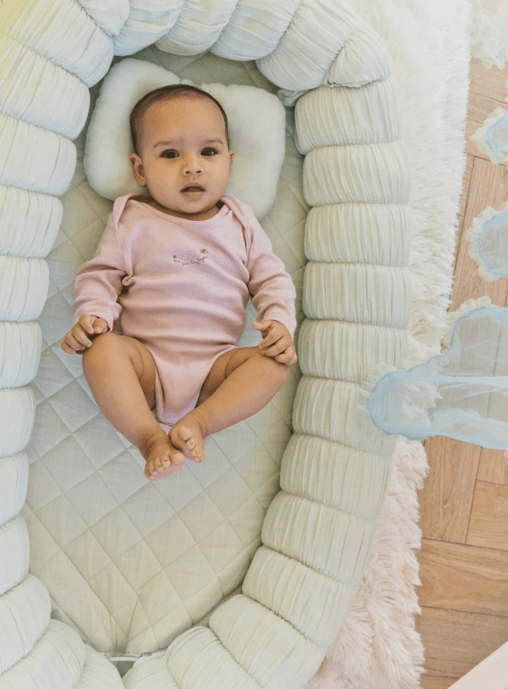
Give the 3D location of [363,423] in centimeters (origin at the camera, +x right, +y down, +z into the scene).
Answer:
(19, 13, 108)

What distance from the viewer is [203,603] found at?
3.64 feet

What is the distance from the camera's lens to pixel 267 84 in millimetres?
1194

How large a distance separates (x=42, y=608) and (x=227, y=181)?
768 millimetres

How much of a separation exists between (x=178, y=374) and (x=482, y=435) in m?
0.49

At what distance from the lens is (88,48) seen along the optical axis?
39.1 inches

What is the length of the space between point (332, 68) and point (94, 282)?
55 centimetres

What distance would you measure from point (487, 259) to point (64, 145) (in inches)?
26.9

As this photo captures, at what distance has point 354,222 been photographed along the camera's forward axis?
1112 mm

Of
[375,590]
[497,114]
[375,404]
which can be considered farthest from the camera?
[375,590]

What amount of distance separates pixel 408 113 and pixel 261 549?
90cm

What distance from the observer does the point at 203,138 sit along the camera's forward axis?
3.45 feet

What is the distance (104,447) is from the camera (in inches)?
44.2

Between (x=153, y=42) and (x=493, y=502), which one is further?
(x=493, y=502)

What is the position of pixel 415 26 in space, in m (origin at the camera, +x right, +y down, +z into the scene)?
(0.33, -0.65, 1.29)

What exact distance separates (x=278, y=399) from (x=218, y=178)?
0.42 metres

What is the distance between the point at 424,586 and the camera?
4.23ft

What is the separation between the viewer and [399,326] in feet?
3.70

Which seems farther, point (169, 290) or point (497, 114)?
point (169, 290)

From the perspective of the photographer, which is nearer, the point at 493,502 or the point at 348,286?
the point at 348,286

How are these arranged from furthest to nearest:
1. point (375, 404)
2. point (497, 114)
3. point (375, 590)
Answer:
point (375, 590)
point (375, 404)
point (497, 114)

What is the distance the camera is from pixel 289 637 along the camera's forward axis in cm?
103

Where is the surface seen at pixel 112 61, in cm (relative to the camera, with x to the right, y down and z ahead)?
(-25, -50, 112)
